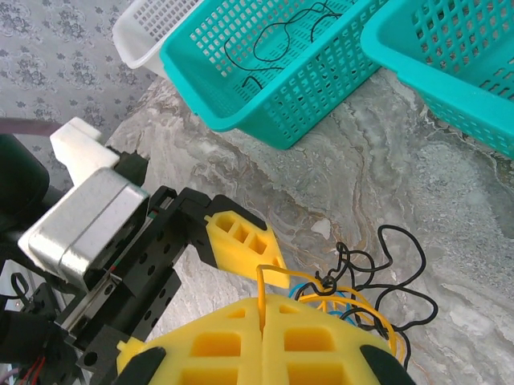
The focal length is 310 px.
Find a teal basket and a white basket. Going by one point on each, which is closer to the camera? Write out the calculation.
Teal basket: pixel (325, 68), depth ≈ 29.4 cm
White basket: pixel (147, 23), depth ≈ 63.9 cm
Depths: 29.4 < 63.9
Closer to the camera: teal basket
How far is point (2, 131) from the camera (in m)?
0.159
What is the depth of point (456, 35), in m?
0.265
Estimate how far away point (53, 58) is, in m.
0.581
